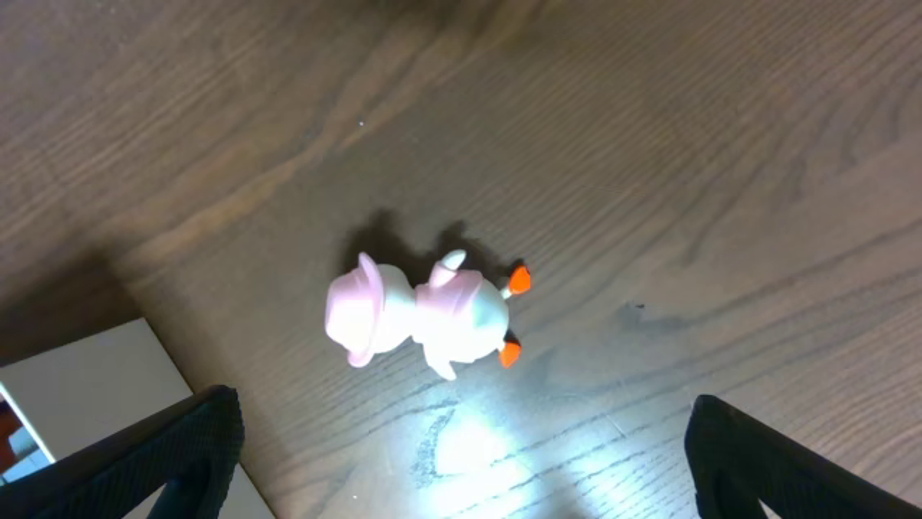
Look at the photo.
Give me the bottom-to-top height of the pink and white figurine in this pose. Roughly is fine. 5 cm
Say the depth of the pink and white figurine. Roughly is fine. 26 cm
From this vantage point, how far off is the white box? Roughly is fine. 24 cm
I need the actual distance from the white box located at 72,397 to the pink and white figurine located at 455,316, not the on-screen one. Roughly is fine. 20 cm
